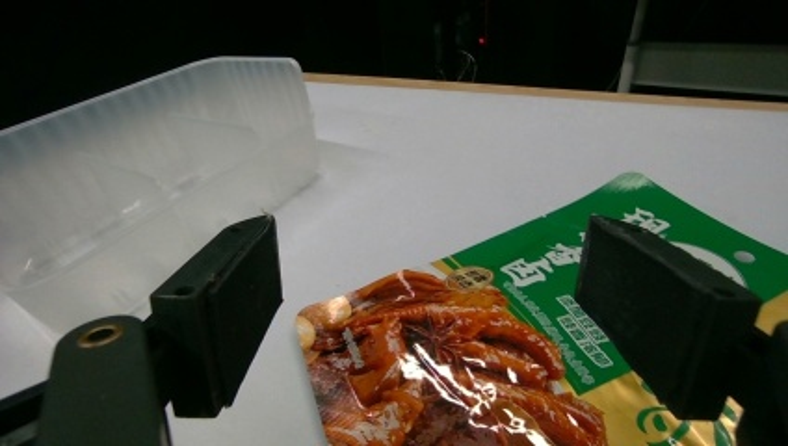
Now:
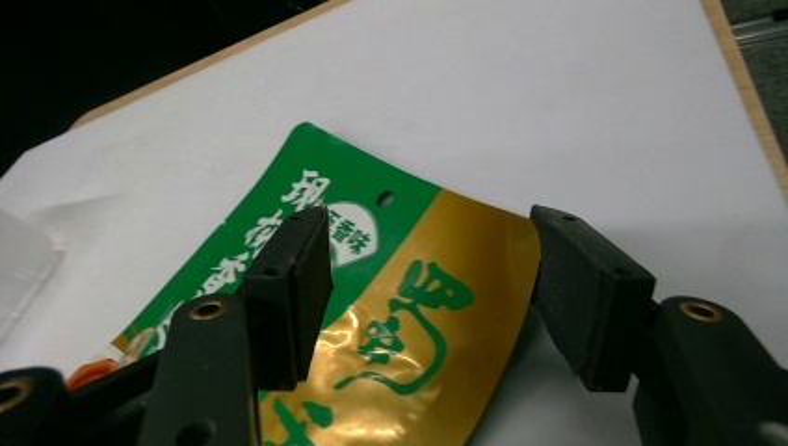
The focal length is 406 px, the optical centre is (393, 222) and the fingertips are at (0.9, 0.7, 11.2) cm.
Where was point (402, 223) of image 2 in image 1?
[771, 280]
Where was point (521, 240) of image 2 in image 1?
out of view
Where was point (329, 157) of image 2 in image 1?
[667, 206]
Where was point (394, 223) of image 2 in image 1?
[762, 278]
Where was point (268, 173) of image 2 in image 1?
[591, 196]
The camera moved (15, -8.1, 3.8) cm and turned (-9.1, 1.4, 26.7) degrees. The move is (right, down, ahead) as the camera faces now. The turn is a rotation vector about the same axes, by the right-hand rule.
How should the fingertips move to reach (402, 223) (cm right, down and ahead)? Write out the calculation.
Same point in image 1: (771, 280)
Lens distortion: small
With the camera's turn undone = (771, 280) rotated by (9.1, -1.4, -26.7) degrees = (733, 43)
Disparity in x = 733 - 402 = 331 px
Pixels from centre = 733 - 393 = 340 px
Depth = (focal length * move right - pixels from centre * move ahead) / disparity = (406 * 15 - 340 * 3.8) / 331 = (6090 - 1292) / 331 = 4798 / 331 = 14.5 cm
Right of the camera = (x - centre x) * depth / focal length = (402 - 393) * 14.5 / 406 = 0.3 cm
Down from the camera = (y - centre y) * depth / focal length = (223 - 222) * 14.5 / 406 = 0.0 cm
From the fingertips = (right, down, depth) - fingertips = (0.3, 0.0, 14.5) - (0.9, 0.7, 11.2) = (-0.6, -0.7, 3.3) cm
Would the fingertips close on that exact spot? no
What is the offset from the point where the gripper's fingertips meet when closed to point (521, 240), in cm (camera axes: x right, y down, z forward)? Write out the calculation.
Same point in image 1: out of view, so can't triangulate
Estimated depth: about 9.9 cm
Right of the camera = (x - centre x) * depth / focal length = (521 - 393) * 9.9 / 406 = 3.1 cm
Down from the camera = (y - centre y) * depth / focal length = (240 - 222) * 9.9 / 406 = 0.4 cm
From the fingertips = (right, down, depth) - fingertips = (3.1, 0.4, 9.9) - (0.9, 0.7, 11.2) = (2.2, -0.3, -1.3) cm
Would the fingertips close on that exact spot? maybe
